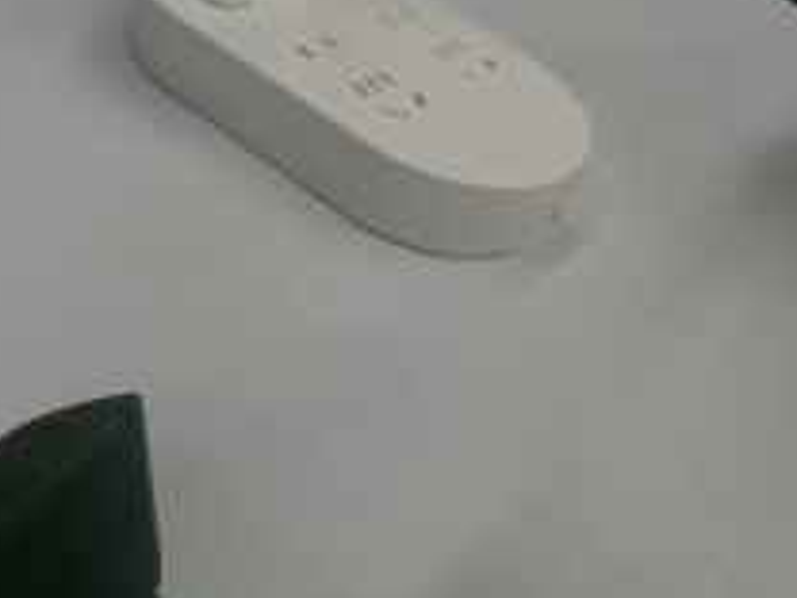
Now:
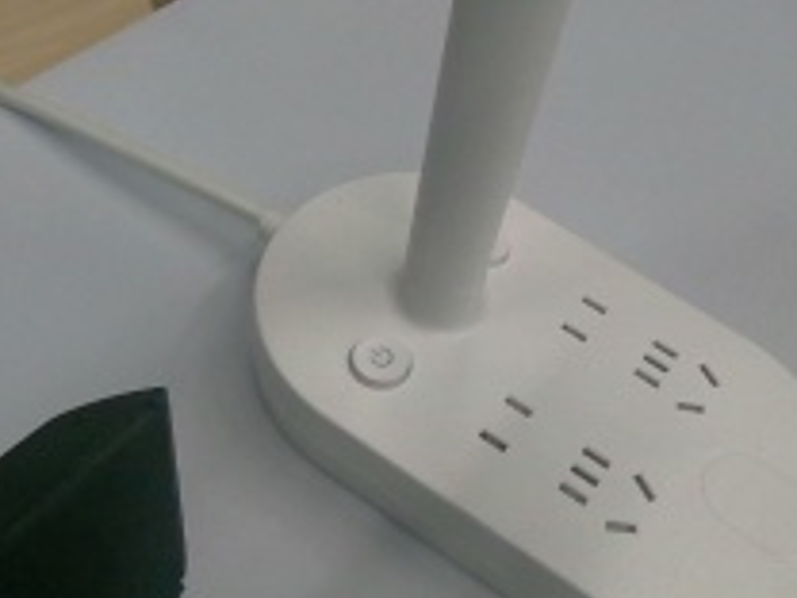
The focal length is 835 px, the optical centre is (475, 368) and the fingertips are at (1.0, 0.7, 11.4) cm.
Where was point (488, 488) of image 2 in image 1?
[293, 73]
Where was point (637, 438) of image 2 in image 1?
[420, 77]
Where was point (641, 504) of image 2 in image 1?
[414, 106]
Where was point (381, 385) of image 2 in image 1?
[222, 5]
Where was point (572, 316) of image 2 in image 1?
[387, 13]
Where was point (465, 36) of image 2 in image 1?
out of view
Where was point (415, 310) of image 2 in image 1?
out of view
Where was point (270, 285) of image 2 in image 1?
out of view
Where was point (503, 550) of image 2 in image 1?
[298, 115]
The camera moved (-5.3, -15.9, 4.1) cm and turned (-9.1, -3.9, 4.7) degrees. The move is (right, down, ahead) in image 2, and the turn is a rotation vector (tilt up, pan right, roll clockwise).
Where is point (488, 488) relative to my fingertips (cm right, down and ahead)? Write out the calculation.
In image 1: (293, 73)
Lens distortion: small
Corrected for the turn = (293, 73) rotated by (9.1, 3.9, -4.7) degrees = (311, -66)
Disparity in y = -66 − 488 = -554 px
Pixels from centre = -66 − 368 = -434 px
Depth = (focal length × move down − pixels from centre × move ahead) ÷ disparity = (835 × (-15.9) − (-434) × 4.1) ÷ (-554) = (-13276.5 − (-1779.4)) ÷ (-554) = -11497.1 ÷ (-554) = 20.8 cm
Right of the camera = (x − centre x) × depth ÷ focal length = (488 − 475) × 20.8 ÷ 835 = 0.3 cm
Down from the camera = (y − centre y) × depth ÷ focal length = (488 − 368) × 20.8 ÷ 835 = 3.0 cm
From the fingertips = (right, down, depth) − fingertips = (0.3, 3.0, 20.8) − (1.0, 0.7, 11.4) = (-0.7, 2.3, 9.4) cm
Between the fingers? no
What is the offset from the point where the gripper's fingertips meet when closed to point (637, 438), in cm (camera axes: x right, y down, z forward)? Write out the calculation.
In image 1: (420, 77)
Lens distortion: small
Corrected for the turn = (420, 77) rotated by (9.1, 3.9, -4.7) degrees = (444, -77)
Disparity in y = -77 − 438 = -515 px
Pixels from centre = -77 − 368 = -445 px
Depth = (focal length × move down − pixels from centre × move ahead) ÷ disparity = (835 × (-15.9) − (-445) × 4.1) ÷ (-515) = (-13276.5 − (-1824.5)) ÷ (-515) = -11452 ÷ (-515) = 22.2 cm
Right of the camera = (x − centre x) × depth ÷ focal length = (637 − 475) × 22.2 ÷ 835 = 4.3 cm
Down from the camera = (y − centre y) × depth ÷ focal length = (438 − 368) × 22.2 ÷ 835 = 1.9 cm
From the fingertips = (right, down, depth) − fingertips = (4.3, 1.9, 22.2) − (1.0, 0.7, 11.4) = (3.3, 1.2, 10.8) cm
Between the fingers? no
